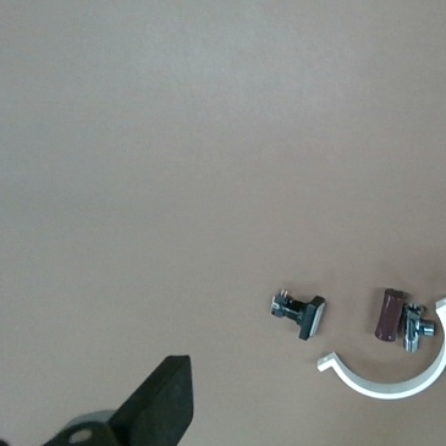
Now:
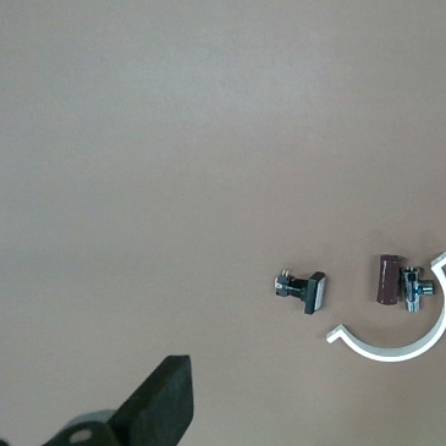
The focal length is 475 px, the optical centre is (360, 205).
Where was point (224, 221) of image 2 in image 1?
[227, 231]
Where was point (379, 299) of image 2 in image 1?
[377, 334]
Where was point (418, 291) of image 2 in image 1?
[419, 331]
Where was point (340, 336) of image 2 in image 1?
[331, 365]
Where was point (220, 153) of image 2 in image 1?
[233, 160]
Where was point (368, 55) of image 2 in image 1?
[402, 82]
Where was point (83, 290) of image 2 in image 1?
[71, 280]
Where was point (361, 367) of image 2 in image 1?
[349, 400]
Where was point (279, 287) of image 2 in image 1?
[275, 307]
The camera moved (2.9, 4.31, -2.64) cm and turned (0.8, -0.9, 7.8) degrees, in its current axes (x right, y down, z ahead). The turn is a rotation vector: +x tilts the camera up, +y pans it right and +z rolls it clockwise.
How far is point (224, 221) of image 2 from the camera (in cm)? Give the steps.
Same point in image 1: (227, 231)
Lens distortion: small
With the camera's turn undone = (227, 231) rotated by (-0.8, 0.9, -7.8) degrees = (240, 255)
Disparity in y = 255 - 221 = 34 px
Pixels from centre = 255 - 205 = 50 px
Depth = (focal length * move down - pixels from centre * move ahead) / disparity = (475 * 4.31 - 50 * (-2.64)) / 34 = (2047.25 - (-132)) / 34 = 2179.25 / 34 = 64.1 cm
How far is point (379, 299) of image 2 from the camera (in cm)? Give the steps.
Same point in image 1: (377, 334)
Lens distortion: small
With the camera's turn undone = (377, 334) rotated by (-0.8, 0.9, -7.8) degrees = (402, 337)
Disparity in y = 337 - 299 = 38 px
Pixels from centre = 337 - 205 = 132 px
Depth = (focal length * move down - pixels from centre * move ahead) / disparity = (475 * 4.31 - 132 * (-2.64)) / 38 = (2047.25 - (-348.48)) / 38 = 2395.73 / 38 = 63.0 cm
